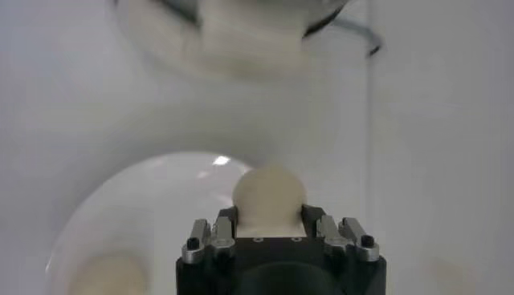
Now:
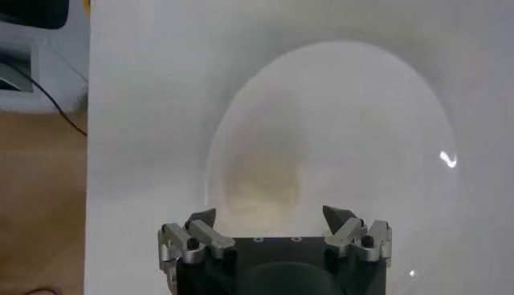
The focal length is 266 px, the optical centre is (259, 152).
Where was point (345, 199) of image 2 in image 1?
hidden
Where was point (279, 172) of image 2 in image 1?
[131, 268]
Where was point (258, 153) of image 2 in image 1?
[108, 253]
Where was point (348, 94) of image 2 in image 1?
[196, 191]
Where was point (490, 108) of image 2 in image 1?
[327, 189]
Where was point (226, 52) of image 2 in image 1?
[76, 164]
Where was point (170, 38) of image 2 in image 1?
[15, 155]
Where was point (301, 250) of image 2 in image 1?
on the gripper
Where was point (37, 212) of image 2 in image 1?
out of view
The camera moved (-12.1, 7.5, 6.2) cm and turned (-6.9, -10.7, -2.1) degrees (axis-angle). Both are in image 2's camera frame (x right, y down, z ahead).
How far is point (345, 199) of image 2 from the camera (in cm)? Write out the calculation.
Same point in image 1: hidden, so can't triangulate
Depth by eye: about 32.1 cm
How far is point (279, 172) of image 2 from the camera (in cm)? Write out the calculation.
Same point in image 1: (131, 268)
Lens distortion: small
Corrected for the turn = (131, 268) rotated by (6.9, 10.7, 2.1) degrees = (188, 222)
Disparity in x = 188 - 279 = -91 px
Pixels from centre = 188 - 259 = -71 px
Depth = (focal length * move right - pixels from centre * move ahead) / disparity = (266 * (-12.1) - (-71) * 6.2) / (-91) = (-3218.6 - (-440.2)) / (-91) = -2778.4 / (-91) = 30.5 cm
